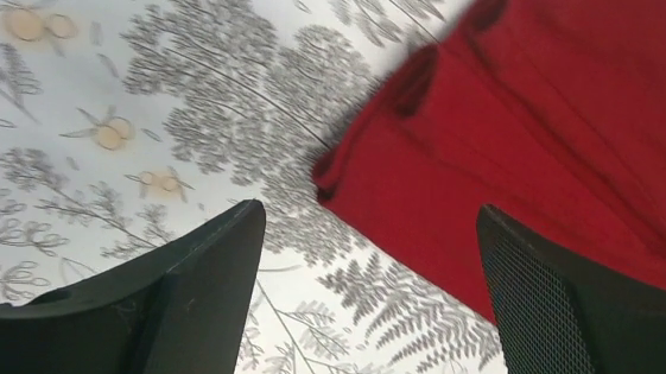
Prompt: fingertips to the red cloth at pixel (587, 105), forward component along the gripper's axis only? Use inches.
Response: about 3.5 inches

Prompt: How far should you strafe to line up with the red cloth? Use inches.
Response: 4.4 inches right

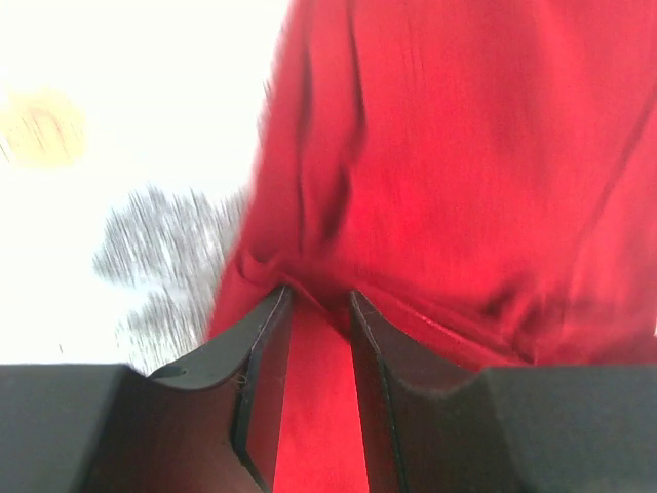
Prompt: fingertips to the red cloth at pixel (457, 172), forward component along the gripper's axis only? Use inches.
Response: about 1.5 inches

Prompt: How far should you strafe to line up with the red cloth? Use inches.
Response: 2.1 inches right

